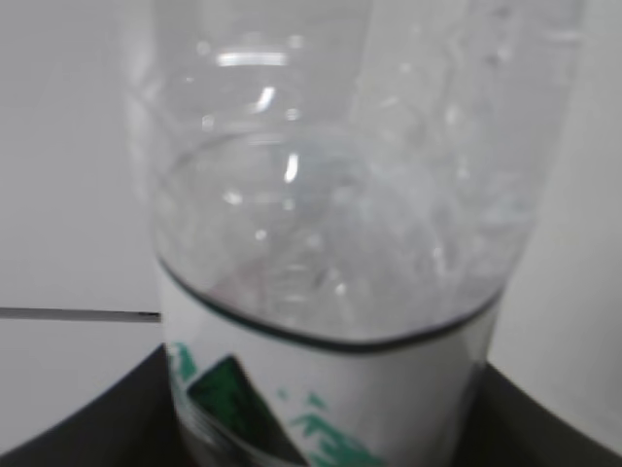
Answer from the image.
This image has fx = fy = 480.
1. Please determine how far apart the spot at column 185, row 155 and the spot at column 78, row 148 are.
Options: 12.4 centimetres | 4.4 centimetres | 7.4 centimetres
7.4 centimetres
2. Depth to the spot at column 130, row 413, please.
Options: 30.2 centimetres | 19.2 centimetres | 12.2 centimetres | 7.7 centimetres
7.7 centimetres
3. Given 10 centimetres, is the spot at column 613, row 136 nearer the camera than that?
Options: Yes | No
No
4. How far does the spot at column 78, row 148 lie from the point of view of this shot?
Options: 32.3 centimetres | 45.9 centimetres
32.3 centimetres
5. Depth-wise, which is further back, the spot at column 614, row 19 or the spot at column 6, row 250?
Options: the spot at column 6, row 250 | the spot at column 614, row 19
the spot at column 6, row 250
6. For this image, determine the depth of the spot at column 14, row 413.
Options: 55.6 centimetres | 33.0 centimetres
33.0 centimetres
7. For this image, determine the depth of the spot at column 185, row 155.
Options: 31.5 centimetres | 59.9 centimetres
31.5 centimetres
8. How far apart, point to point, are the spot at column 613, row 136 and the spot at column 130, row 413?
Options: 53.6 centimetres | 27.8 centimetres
27.8 centimetres
